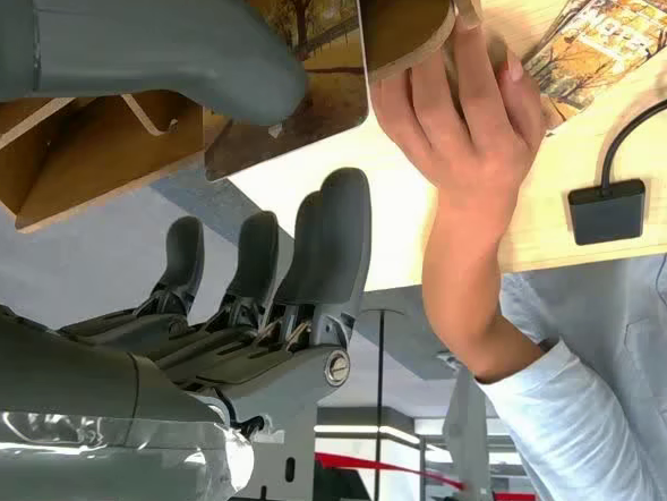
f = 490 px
| distance from camera to the spot at (553, 298) (cm) | 82 |
| distance from camera to the spot at (591, 404) (cm) | 60 |
| true distance the spot at (576, 426) to the spot at (589, 447) (cm) | 3 |
| measured depth of the spot at (589, 447) (cm) | 60 |
| dist the spot at (553, 298) to the spot at (553, 478) (cm) | 30 |
| camera range to the spot at (553, 478) (cm) | 62 |
| estimated depth of the spot at (604, 489) (cm) | 60 |
